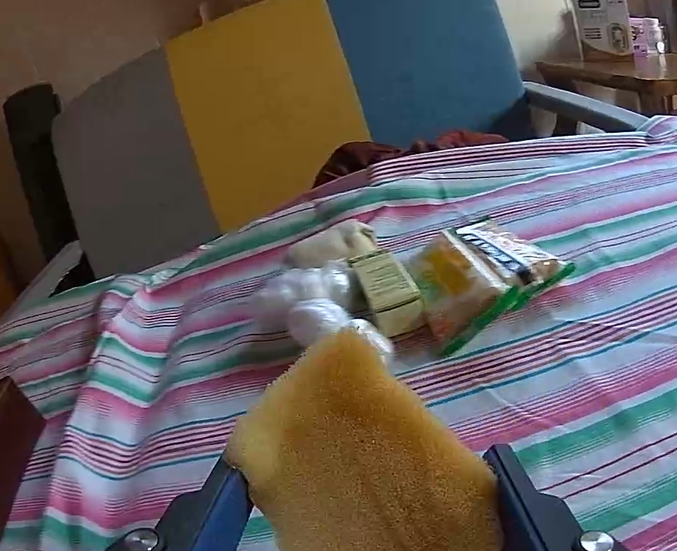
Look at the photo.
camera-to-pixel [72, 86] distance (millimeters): 1106
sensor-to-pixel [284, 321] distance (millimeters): 305
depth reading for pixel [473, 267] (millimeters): 275
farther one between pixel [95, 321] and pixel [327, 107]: pixel [327, 107]
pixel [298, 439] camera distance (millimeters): 107
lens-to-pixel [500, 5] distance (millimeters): 1091
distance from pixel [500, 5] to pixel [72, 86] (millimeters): 1258
